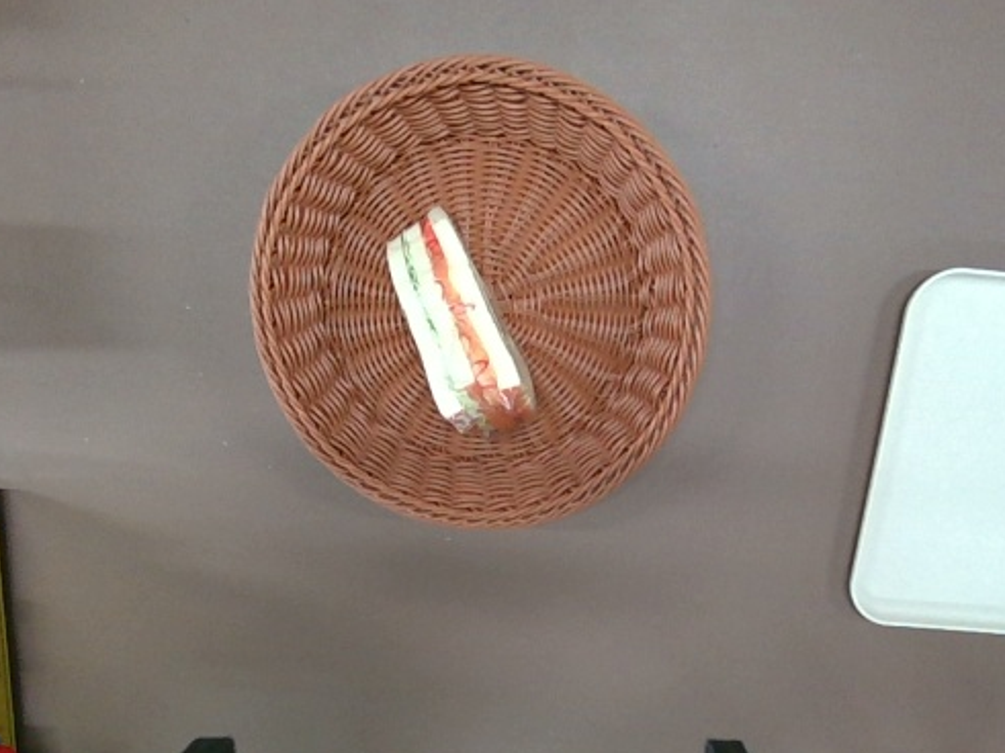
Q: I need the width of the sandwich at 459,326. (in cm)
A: 5
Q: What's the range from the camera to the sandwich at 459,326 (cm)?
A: 47
